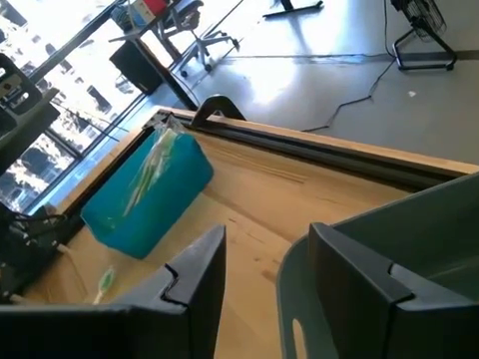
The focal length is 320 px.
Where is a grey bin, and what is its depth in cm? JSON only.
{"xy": [440, 230], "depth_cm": 21.7}
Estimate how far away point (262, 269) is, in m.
0.328
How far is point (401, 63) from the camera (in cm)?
170.7
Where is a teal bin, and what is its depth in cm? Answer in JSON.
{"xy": [130, 233], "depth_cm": 41.7}
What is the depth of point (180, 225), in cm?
44.8
